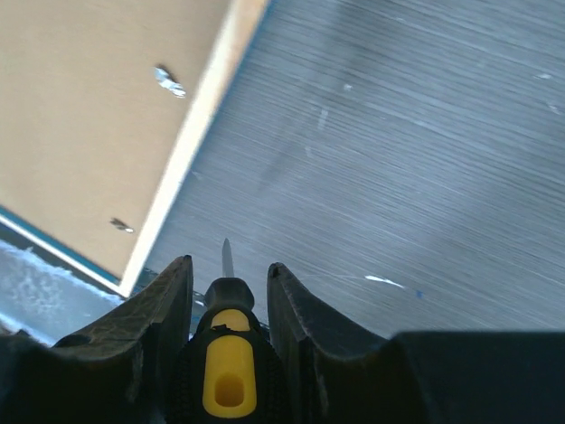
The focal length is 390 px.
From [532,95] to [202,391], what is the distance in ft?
0.650

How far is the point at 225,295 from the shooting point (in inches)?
4.80

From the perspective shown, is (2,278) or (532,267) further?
(2,278)

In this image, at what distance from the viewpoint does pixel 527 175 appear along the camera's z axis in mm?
225

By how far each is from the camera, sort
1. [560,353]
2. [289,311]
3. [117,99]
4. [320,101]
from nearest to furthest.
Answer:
[560,353], [289,311], [320,101], [117,99]

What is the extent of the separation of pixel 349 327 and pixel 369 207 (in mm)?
197

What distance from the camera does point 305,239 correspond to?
314 millimetres

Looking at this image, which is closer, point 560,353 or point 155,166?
point 560,353

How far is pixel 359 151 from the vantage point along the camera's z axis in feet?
0.802

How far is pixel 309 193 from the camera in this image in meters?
0.279

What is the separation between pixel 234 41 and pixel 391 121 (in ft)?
0.317

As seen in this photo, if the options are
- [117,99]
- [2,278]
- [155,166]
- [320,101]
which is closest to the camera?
[320,101]

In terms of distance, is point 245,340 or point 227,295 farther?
point 227,295

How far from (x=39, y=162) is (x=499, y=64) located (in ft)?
1.173

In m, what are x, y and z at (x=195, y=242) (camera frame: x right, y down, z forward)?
(-0.083, 0.029, 0.365)

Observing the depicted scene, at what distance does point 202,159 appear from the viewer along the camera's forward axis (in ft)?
0.942

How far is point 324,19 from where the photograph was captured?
0.197 metres

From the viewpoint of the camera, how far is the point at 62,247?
17.39 inches

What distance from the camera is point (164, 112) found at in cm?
25.3

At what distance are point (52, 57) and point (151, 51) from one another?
82 millimetres

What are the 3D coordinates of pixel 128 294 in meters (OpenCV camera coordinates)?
(-0.188, 0.101, 0.460)

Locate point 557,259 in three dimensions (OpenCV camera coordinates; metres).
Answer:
(0.167, 0.029, 0.257)

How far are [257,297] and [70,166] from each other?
217 millimetres
